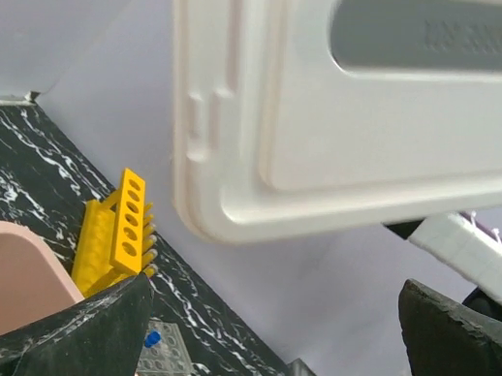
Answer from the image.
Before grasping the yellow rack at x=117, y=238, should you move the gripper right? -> no
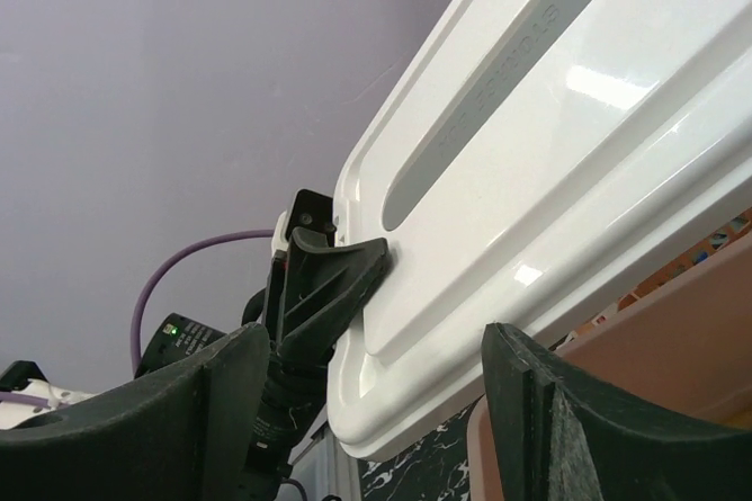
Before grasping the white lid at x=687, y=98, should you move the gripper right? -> yes
